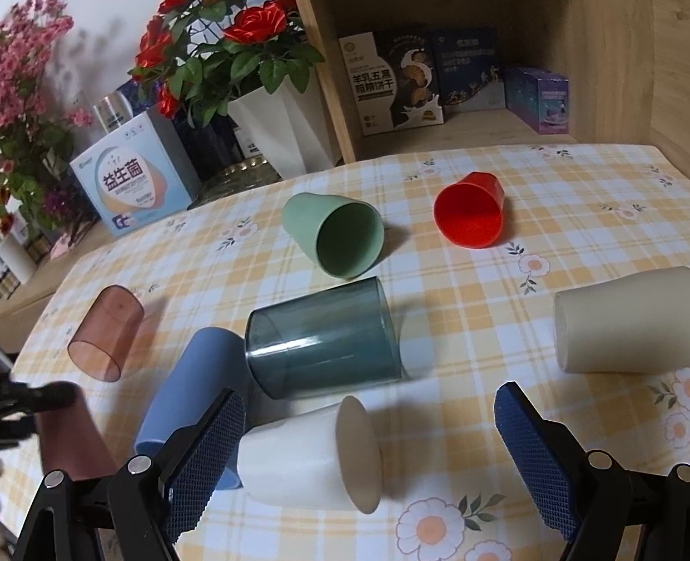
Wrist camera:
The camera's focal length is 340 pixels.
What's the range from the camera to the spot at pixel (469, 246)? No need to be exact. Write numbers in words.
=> three hundred nine millimetres
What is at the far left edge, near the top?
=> Pink flowers
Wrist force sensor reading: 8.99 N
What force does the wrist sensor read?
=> The wrist force sensor reads 8.99 N.
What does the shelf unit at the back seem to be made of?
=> Light wood
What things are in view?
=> Cups, flowers, boxes, a tablecloth, a shelf and gripper fingers
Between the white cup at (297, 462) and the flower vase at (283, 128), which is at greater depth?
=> the flower vase
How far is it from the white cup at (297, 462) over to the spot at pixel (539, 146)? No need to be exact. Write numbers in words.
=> five hundred thirty millimetres
